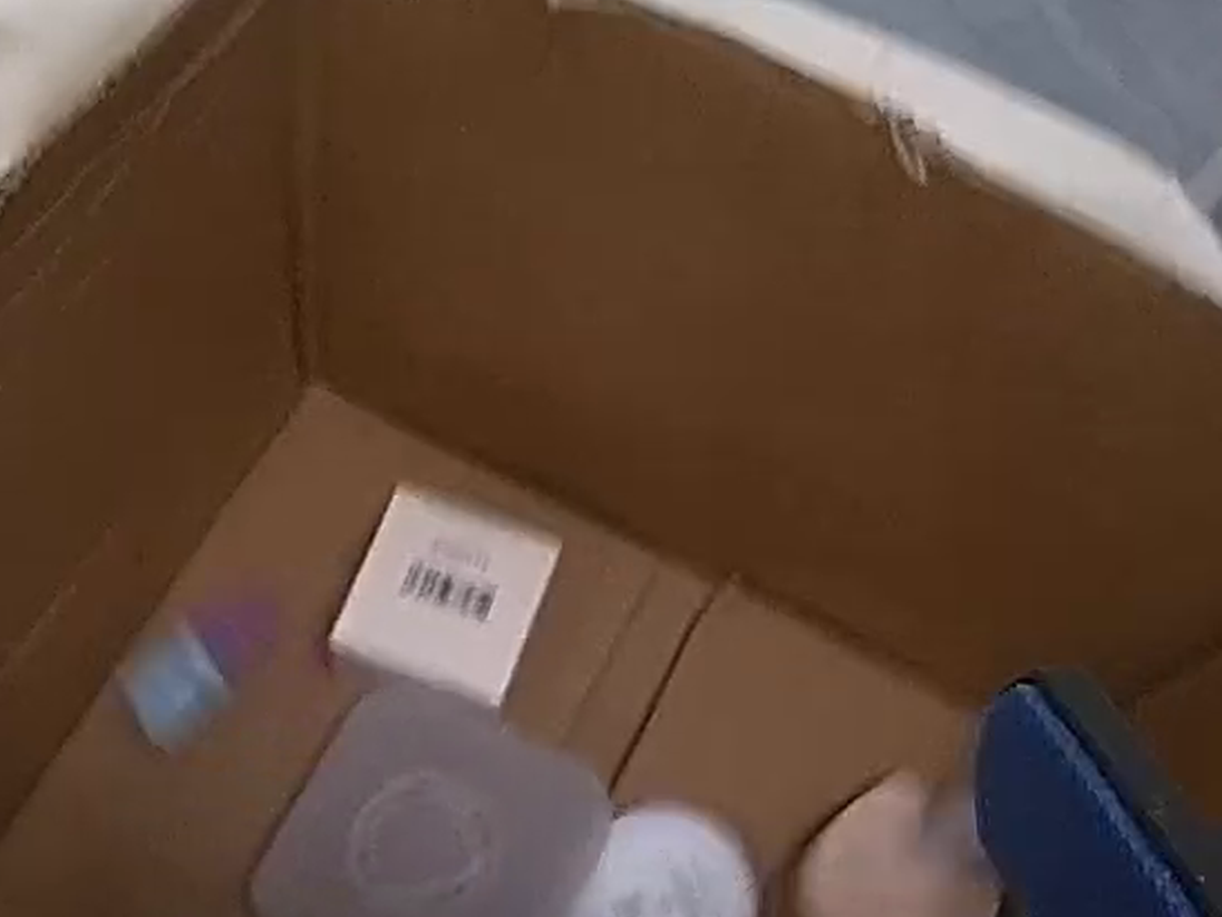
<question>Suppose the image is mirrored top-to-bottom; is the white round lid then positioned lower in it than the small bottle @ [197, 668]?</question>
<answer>No.</answer>
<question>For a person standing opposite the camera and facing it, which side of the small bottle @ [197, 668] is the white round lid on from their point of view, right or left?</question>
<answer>Left.</answer>
